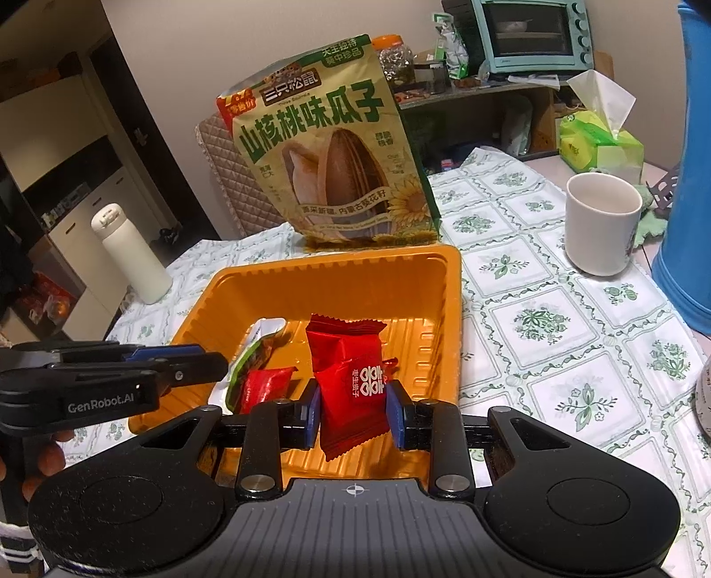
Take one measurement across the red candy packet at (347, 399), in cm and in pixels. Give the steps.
Physical size ≈ 5.6 cm
Edge pixels: (346, 322), (349, 449)
Apparent size = √((349 - 346)² + (449 - 322)²) = 127 px
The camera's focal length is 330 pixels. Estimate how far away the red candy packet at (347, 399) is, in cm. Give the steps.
Distance = focal length × physical size / apparent size = 330 × 5.6 / 127 = 14.6 cm
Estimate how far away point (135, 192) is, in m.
2.41
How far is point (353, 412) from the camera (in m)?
0.13
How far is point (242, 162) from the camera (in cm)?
99.1
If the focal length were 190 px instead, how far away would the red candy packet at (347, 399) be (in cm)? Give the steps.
Distance = focal length × physical size / apparent size = 190 × 5.6 / 127 = 8.4 cm
